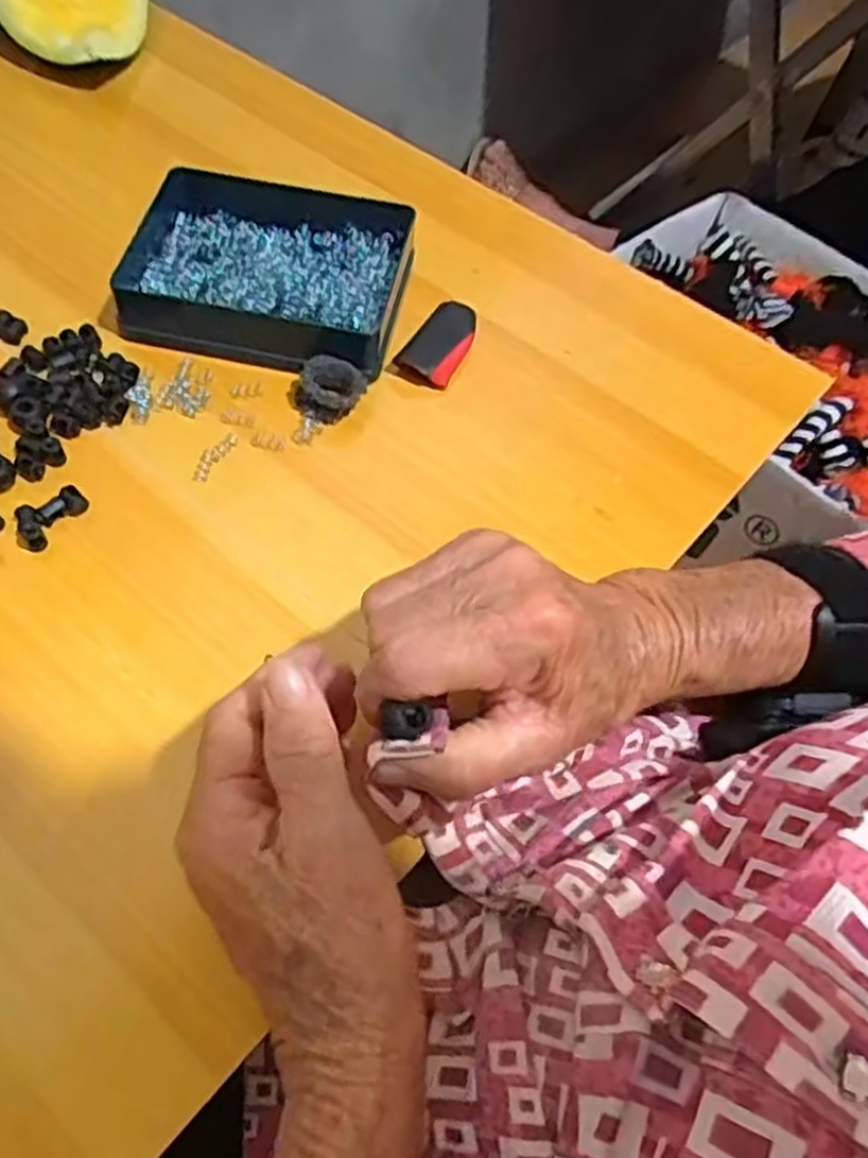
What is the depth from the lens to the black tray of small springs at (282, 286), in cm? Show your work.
Edges: (125, 251), (403, 298)
Physical size parallel to the image plane ≈ 15.5 cm
Size in the image = √((403 - 125)² + (298 - 251)²) = 282 px
Focal length ≈ 770 px
Distance = focal length · physical size / size in the image = 770 · 15.5 / 282 = 42.3 cm
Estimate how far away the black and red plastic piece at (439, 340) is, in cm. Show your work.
Edges: (463, 303), (414, 382)
Physical size parallel to the image plane ≈ 5.0 cm
Size in the image = √((463 - 414)² + (382 - 303)²) = 93 px
Distance = focal length · physical size / size in the image = 770 · 5.0 / 93 = 41.4 cm
